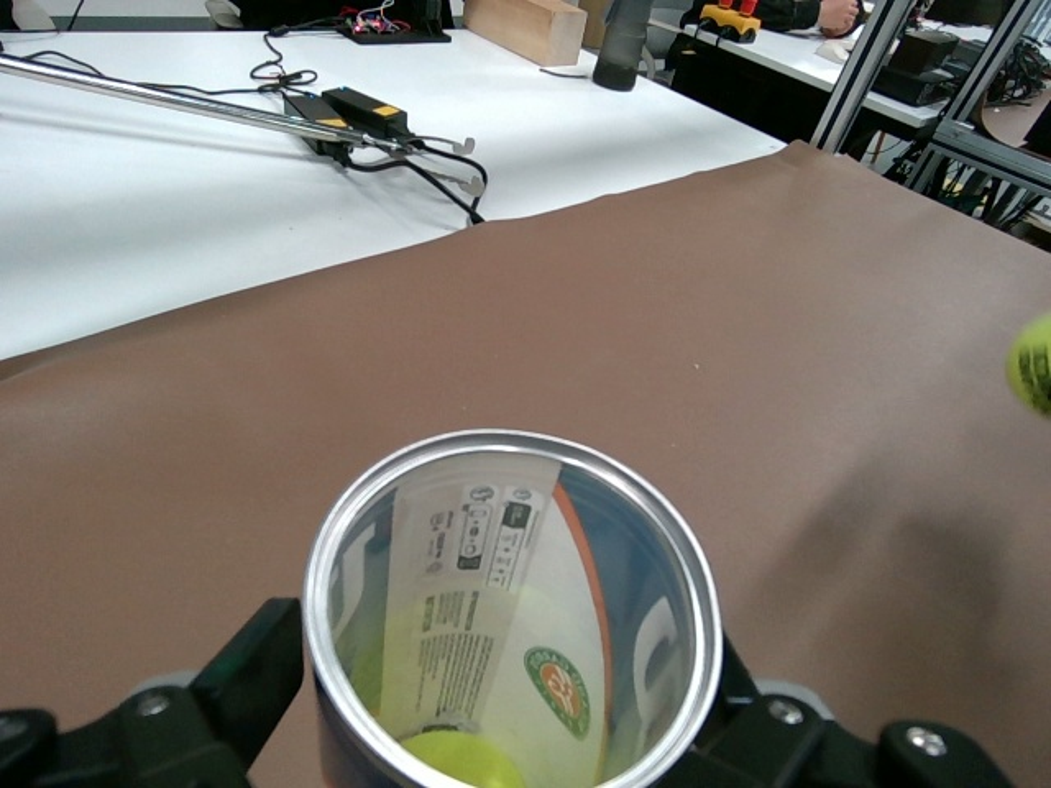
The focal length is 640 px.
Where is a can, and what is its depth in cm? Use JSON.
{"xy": [513, 627], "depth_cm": 18.5}
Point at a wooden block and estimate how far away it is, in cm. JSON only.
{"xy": [542, 32], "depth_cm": 112.9}
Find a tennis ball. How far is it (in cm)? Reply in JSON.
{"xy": [457, 754], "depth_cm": 20.9}
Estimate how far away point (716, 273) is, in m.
0.661
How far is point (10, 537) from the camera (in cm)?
31.3
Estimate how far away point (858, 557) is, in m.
0.408
